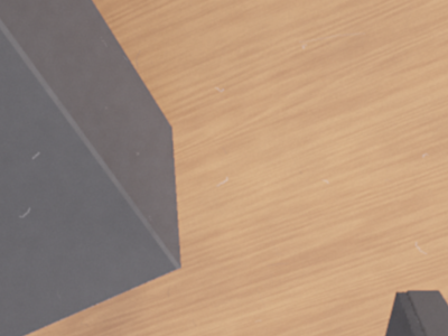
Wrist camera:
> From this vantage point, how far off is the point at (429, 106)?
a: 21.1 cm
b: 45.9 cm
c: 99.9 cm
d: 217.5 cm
a
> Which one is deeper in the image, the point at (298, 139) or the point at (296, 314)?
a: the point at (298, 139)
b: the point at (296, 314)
b
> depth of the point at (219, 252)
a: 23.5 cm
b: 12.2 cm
a
